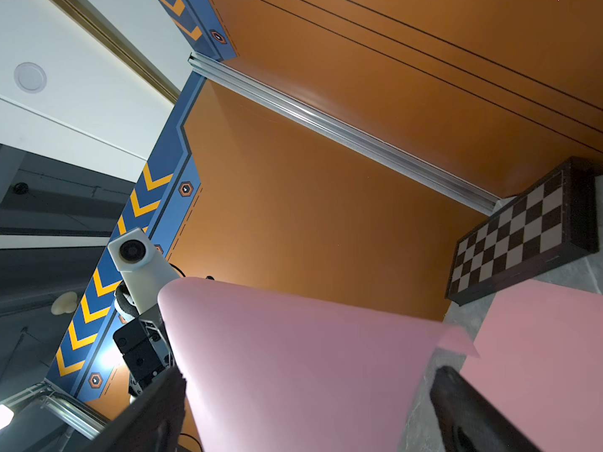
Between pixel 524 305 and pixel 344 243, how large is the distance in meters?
0.42

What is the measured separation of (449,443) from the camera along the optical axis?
0.280 feet

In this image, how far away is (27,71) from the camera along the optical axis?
4.581ft

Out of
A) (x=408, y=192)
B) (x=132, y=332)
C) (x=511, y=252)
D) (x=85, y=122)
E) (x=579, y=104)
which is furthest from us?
(x=85, y=122)

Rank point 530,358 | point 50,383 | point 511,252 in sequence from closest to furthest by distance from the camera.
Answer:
point 530,358 → point 511,252 → point 50,383

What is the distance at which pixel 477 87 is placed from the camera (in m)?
0.41

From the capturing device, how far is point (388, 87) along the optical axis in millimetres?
524

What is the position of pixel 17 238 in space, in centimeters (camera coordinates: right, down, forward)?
(-166.4, 6.7, 171.0)

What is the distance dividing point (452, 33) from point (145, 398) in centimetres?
45.6

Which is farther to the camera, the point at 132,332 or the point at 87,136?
the point at 87,136

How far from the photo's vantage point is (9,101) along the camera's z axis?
1395 mm

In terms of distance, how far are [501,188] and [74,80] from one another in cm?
210.4

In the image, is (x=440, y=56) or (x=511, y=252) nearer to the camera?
(x=440, y=56)

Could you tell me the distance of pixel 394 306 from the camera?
770 mm

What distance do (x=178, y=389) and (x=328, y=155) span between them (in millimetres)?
768

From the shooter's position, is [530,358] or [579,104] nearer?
[579,104]

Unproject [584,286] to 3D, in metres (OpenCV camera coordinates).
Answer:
(0.383, 0.076, 0.371)

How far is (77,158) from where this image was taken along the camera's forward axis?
1.85 m

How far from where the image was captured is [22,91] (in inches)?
56.00

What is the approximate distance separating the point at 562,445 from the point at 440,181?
56.2 cm

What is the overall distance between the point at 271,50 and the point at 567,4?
50.8 centimetres

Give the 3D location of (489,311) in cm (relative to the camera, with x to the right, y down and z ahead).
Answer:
(36.6, 15.4, 53.9)

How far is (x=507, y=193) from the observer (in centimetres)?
66.9
